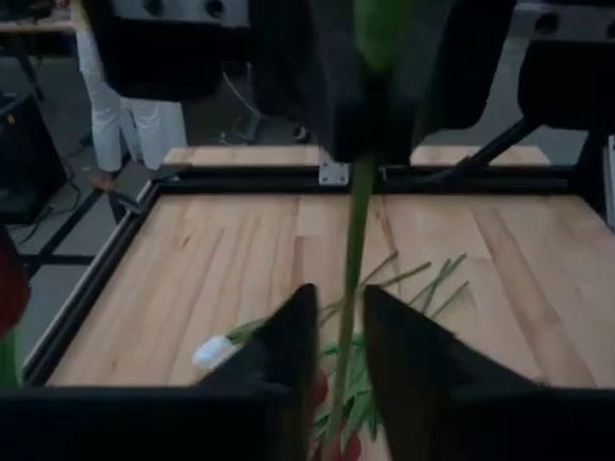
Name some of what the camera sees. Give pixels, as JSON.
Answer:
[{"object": "stem", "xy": [355, 258]}]

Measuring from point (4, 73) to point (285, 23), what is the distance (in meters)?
4.16

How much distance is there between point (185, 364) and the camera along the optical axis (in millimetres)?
450

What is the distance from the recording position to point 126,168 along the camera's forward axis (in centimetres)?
250.3

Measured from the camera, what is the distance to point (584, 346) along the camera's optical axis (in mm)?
452

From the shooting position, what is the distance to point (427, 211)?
2.179ft

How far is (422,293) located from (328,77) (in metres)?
0.48

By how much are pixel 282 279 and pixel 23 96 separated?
2219 millimetres

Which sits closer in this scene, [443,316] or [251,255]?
[443,316]

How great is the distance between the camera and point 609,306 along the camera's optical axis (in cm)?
49.6

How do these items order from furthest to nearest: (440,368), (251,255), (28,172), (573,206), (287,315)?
1. (28,172)
2. (573,206)
3. (251,255)
4. (287,315)
5. (440,368)

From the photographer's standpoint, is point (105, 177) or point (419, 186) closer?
point (419, 186)

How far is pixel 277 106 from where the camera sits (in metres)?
0.13

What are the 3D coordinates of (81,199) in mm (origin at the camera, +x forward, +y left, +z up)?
(2257, 1237, 172)

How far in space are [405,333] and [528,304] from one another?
19.76 inches

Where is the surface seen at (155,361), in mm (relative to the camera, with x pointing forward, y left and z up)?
(452, 167, -144)

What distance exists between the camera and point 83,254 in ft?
6.18

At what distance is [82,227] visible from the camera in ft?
6.72
